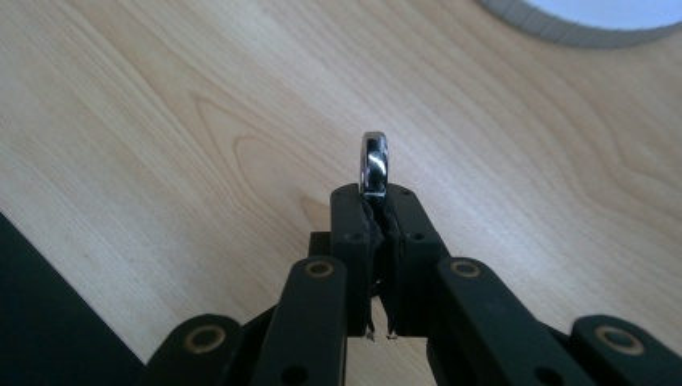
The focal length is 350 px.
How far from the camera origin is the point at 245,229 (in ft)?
0.532

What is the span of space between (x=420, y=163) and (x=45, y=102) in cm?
18.2

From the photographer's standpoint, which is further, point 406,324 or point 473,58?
point 473,58

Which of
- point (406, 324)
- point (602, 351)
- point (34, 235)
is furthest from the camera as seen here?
point (34, 235)

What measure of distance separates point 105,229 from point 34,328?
0.170 feet

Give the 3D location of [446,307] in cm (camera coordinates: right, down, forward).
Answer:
(2.1, 2.2, 6.8)

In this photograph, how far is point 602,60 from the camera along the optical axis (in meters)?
0.178

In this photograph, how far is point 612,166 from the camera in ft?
0.560

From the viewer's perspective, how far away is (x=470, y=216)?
16.6 centimetres

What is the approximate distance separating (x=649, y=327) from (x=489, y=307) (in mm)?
161

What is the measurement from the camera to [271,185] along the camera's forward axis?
16.5 cm

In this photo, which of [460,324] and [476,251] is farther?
[476,251]

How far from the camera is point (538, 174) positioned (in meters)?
0.169

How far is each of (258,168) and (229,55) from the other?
0.193ft

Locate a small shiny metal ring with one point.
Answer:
(373,161)

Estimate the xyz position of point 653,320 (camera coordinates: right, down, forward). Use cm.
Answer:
(14.6, 6.0, 16.2)

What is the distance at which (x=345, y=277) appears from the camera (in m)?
0.070

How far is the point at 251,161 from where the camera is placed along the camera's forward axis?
16.6 centimetres
